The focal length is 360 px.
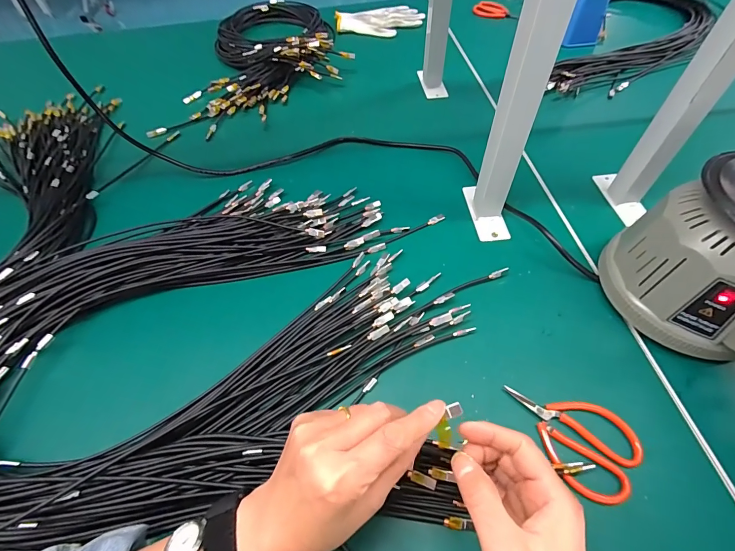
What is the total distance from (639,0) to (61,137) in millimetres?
1309

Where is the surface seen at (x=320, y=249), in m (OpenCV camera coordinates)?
(-0.057, -0.033, 0.454)

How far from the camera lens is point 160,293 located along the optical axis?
0.434 meters

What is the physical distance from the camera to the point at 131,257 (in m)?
0.443

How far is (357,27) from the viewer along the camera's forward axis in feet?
2.680

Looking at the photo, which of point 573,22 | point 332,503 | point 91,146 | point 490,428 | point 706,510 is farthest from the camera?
point 573,22

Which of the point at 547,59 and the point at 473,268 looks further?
the point at 473,268

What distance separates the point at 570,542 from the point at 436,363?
0.185 metres

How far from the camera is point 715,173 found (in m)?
0.301

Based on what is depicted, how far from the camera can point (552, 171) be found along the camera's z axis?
20.63 inches

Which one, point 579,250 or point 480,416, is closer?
point 480,416

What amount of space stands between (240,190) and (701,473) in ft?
1.954

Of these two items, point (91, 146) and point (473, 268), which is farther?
point (91, 146)

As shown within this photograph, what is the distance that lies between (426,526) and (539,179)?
44.9cm

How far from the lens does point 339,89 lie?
0.677 metres

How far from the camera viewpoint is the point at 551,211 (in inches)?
18.83

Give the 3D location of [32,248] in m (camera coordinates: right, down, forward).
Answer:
(-0.415, -0.035, 0.463)

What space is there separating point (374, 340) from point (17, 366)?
0.370m

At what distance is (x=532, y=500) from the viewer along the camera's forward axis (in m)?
0.214

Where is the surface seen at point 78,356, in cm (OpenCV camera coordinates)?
(-31.1, 8.6, 40.3)

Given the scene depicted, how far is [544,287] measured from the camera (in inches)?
15.97

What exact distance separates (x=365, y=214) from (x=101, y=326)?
331 millimetres

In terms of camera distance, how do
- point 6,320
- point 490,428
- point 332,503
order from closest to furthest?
1. point 332,503
2. point 490,428
3. point 6,320
